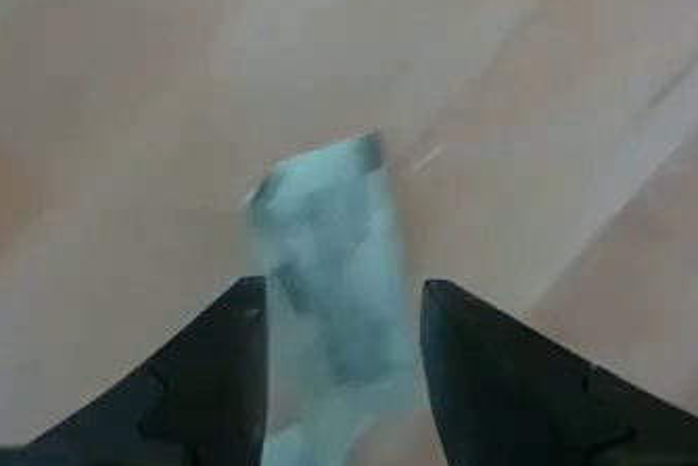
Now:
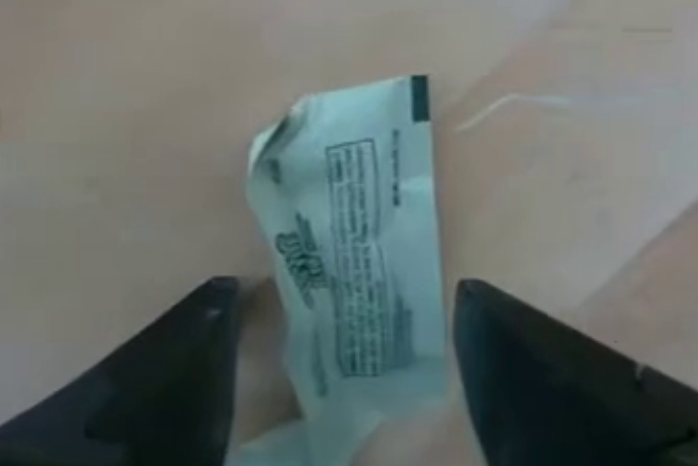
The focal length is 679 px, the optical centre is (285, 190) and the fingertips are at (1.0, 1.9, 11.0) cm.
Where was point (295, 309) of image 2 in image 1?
[289, 330]
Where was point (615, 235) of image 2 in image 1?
[549, 246]
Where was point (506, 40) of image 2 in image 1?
[435, 103]
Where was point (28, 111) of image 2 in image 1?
[71, 187]
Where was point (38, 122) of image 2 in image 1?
[80, 194]
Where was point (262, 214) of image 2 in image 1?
[258, 253]
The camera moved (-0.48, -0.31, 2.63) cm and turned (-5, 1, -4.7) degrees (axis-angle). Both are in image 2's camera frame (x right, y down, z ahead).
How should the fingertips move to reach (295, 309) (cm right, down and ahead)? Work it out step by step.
Match in image 1: (289, 330)
Lens distortion: small
With the camera's turn undone = (289, 330) rotated by (5, -1, 4.7) degrees = (268, 269)
Disparity in y = 269 - 309 = -40 px
Pixels from centre = 269 - 190 = 79 px
Depth = (focal length × move down - pixels from centre × move ahead) / disparity = (679 × (-0.31) - 79 × 2.63) / (-40) = (-210.49 - 207.77) / (-40) = -418.26 / (-40) = 10.5 cm
Right of the camera = (x - centre x) × depth / focal length = (295 - 285) × 10.5 / 679 = 0.2 cm
Down from the camera = (y - centre y) × depth / focal length = (309 - 190) × 10.5 / 679 = 1.8 cm
From the fingertips = (right, down, depth) - fingertips = (0.2, 1.8, 10.5) - (1.0, 1.9, 11.0) = (-0.8, -0.1, -0.5) cm
Between the fingers? yes
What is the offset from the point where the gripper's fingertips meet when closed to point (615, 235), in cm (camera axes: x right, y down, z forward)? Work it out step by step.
Match in image 1: (549, 246)
Lens distortion: small
With the camera's turn undone = (549, 246) rotated by (5, -1, 4.7) degrees = (531, 207)
Disparity in x = 531 - 615 = -84 px
Pixels from centre = 531 - 285 = 246 px
Depth = (focal length × move right - pixels from centre × move ahead) / disparity = (679 × (-0.48) - 246 × 2.63) / (-84) = (-325.92 - 646.98) / (-84) = -972.9 / (-84) = 11.6 cm
Right of the camera = (x - centre x) × depth / focal length = (615 - 285) × 11.6 / 679 = 5.6 cm
Down from the camera = (y - centre y) × depth / focal length = (235 - 190) × 11.6 / 679 = 0.8 cm
From the fingertips = (right, down, depth) - fingertips = (5.6, 0.8, 11.6) - (1.0, 1.9, 11.0) = (4.6, -1.1, 0.6) cm
Between the fingers? maybe
